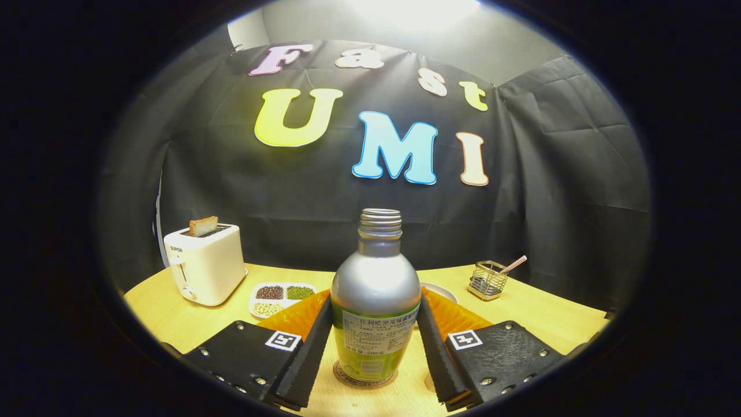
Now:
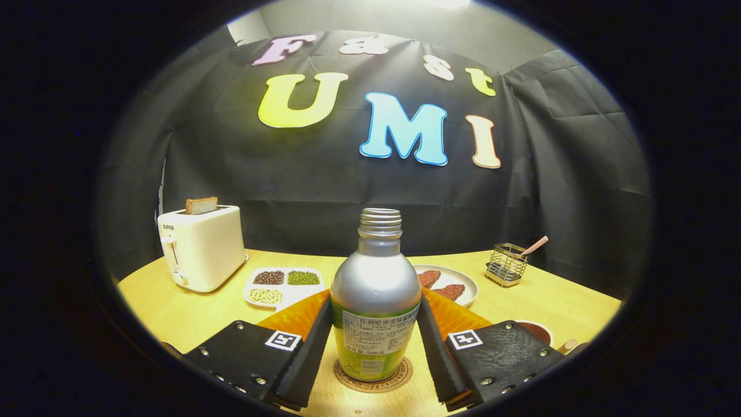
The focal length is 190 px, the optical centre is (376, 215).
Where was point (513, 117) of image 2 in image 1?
[503, 132]
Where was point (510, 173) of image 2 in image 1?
[498, 189]
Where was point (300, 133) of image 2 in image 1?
[295, 152]
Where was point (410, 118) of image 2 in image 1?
[401, 137]
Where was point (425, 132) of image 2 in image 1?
[416, 151]
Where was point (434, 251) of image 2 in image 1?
[420, 266]
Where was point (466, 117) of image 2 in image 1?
[457, 134]
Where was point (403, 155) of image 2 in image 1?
[393, 175]
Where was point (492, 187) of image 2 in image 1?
[479, 204]
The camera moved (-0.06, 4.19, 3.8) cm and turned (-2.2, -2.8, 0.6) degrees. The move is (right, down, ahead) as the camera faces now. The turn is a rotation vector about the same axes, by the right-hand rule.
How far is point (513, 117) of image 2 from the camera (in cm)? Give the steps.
In image 1: (503, 132)
Lens distortion: too large to triangulate
Depth ≈ 68.0 cm
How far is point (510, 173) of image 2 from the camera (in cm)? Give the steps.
In image 1: (498, 189)
Lens distortion: too large to triangulate
Depth ≈ 71.0 cm
